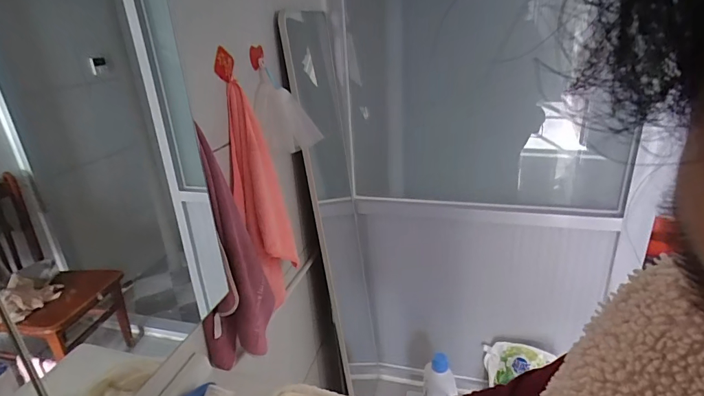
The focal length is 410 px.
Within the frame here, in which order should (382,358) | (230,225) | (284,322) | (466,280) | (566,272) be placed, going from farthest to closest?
1. (382,358)
2. (466,280)
3. (566,272)
4. (284,322)
5. (230,225)

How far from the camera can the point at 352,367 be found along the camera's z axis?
73.83 inches

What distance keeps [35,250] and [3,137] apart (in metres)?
0.569

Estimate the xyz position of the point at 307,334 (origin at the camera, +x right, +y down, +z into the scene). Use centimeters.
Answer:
(-14.4, 44.2, 134.0)

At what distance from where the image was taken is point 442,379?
151.7 cm

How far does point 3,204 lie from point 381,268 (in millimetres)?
1768

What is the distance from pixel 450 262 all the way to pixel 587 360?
1385mm

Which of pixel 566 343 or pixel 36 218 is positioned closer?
pixel 566 343

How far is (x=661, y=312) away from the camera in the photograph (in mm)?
231

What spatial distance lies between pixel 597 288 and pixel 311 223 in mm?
1025

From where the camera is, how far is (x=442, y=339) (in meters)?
1.771

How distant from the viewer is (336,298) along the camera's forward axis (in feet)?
5.870

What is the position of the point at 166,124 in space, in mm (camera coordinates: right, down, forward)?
(-728, -288, 1626)

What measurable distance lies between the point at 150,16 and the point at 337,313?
4.469 feet

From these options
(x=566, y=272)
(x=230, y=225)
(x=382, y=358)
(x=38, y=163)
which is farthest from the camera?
(x=38, y=163)

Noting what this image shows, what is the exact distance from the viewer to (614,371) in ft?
0.774

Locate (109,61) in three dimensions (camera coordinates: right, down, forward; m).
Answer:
(-1.131, -0.637, 1.931)

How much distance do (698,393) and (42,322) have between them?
216.8 cm

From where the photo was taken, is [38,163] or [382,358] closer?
[382,358]

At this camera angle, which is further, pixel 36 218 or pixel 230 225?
pixel 36 218

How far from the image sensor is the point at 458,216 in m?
1.442

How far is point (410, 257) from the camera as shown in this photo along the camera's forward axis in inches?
67.11

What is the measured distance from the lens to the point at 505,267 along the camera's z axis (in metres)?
1.515
